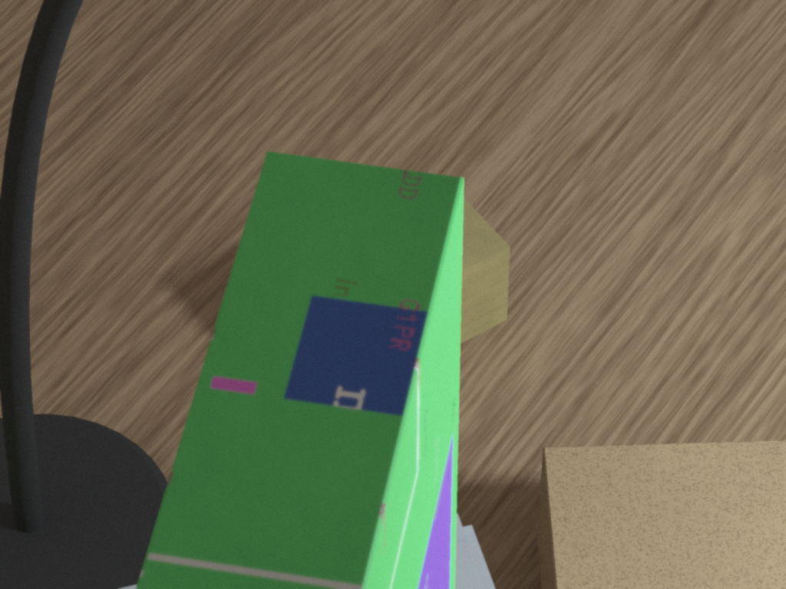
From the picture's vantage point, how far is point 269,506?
74.1 cm

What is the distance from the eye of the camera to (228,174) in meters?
1.63

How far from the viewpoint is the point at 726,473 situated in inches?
55.38

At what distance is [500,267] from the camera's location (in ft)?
5.02

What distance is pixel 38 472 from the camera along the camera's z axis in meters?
1.48

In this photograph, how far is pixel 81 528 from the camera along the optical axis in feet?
4.78

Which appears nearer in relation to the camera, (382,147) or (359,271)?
(359,271)

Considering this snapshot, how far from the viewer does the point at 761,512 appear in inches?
54.80

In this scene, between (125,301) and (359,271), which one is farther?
(125,301)

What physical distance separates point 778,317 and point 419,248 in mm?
792

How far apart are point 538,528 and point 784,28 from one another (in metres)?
0.38

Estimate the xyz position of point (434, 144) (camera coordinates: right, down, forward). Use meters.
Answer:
(0.022, -0.080, 1.647)

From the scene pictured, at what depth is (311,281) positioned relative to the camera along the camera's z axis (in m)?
0.79

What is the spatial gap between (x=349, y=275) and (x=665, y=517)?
623 mm

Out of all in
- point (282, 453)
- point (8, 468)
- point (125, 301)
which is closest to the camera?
point (282, 453)

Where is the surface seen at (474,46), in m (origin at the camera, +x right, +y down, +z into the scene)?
(0.045, -0.136, 1.697)

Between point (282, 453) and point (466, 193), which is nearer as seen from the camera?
point (282, 453)

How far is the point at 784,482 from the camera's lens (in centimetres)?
140.3

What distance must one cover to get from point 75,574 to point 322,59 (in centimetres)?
37.8

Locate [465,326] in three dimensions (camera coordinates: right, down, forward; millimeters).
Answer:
(36, 16, 1547)

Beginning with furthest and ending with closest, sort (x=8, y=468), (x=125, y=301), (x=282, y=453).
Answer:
(x=125, y=301), (x=8, y=468), (x=282, y=453)

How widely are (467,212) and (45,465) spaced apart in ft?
0.80

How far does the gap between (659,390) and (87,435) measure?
284 mm
